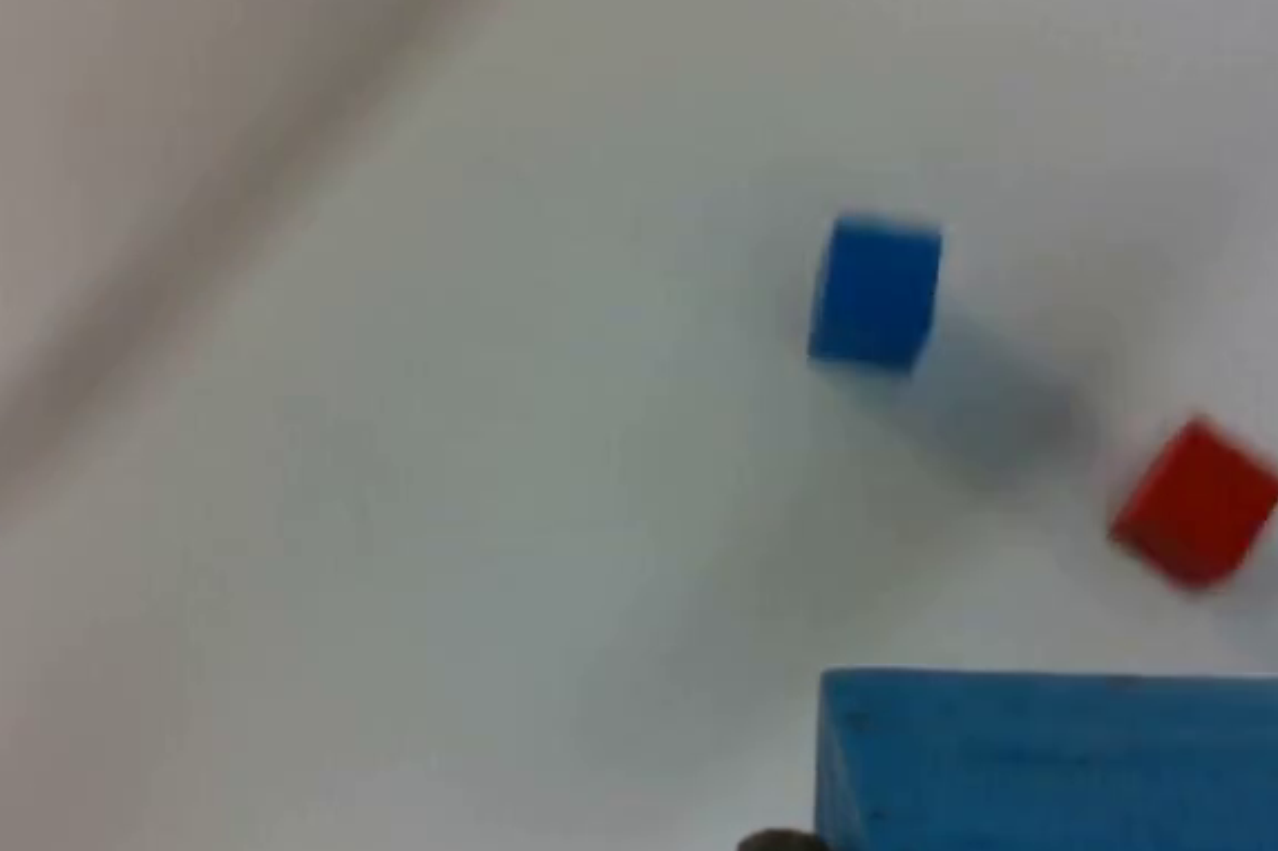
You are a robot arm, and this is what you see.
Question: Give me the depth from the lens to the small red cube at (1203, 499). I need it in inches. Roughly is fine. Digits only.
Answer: 14

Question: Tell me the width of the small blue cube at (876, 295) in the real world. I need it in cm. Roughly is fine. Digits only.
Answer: 3

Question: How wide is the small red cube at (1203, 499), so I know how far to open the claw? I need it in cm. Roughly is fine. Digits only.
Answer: 3

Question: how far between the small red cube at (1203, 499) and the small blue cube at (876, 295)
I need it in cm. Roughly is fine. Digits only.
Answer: 10

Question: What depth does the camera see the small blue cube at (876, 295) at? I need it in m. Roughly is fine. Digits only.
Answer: 0.36

